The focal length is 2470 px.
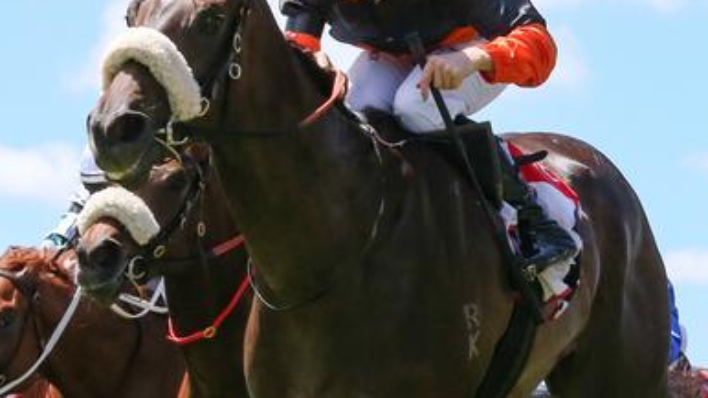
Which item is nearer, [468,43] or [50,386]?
[468,43]

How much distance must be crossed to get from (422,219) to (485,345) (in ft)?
1.63

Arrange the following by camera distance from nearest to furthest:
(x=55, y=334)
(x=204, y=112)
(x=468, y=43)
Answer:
1. (x=204, y=112)
2. (x=468, y=43)
3. (x=55, y=334)

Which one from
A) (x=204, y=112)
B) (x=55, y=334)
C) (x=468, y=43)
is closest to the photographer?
(x=204, y=112)

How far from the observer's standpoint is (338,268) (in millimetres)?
8382

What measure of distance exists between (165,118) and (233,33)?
0.52 m

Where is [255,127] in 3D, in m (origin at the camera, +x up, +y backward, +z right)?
(0.24, -8.20, -0.33)

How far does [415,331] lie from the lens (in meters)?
8.41

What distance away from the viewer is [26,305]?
1135cm

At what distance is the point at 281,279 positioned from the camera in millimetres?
8385

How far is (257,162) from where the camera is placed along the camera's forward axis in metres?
8.25

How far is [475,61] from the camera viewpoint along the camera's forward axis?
29.2 ft

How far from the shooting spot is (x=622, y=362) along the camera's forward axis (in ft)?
33.6

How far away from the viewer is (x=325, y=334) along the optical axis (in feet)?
27.4

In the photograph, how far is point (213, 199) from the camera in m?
10.8

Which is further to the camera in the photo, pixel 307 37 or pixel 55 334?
pixel 55 334

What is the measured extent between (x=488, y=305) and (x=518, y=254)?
350 mm

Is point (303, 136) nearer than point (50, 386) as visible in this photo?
Yes

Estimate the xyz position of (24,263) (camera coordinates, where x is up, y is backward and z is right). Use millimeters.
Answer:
(-300, -11590, -1540)

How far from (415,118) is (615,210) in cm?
160

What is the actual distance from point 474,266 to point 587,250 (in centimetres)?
121

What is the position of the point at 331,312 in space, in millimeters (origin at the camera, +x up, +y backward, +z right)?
(-383, -8347, -77)

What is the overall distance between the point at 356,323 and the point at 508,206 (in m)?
1.10
